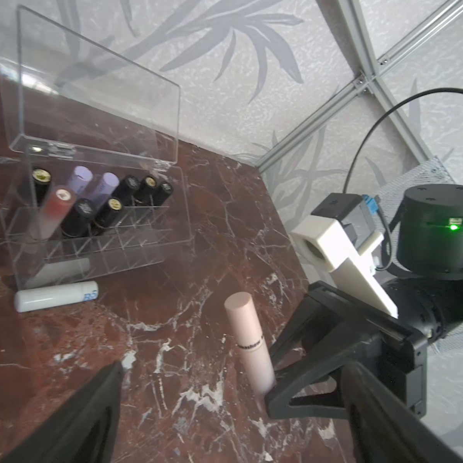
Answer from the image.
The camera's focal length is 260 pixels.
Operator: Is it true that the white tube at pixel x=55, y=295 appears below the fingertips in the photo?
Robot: No
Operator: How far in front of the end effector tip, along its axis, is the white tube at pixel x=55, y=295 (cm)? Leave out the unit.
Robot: 13.7
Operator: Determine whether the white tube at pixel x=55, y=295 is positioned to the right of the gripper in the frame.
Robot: No
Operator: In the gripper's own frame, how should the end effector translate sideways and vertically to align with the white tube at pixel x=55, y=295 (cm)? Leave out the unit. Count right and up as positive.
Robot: -17.0, -7.9
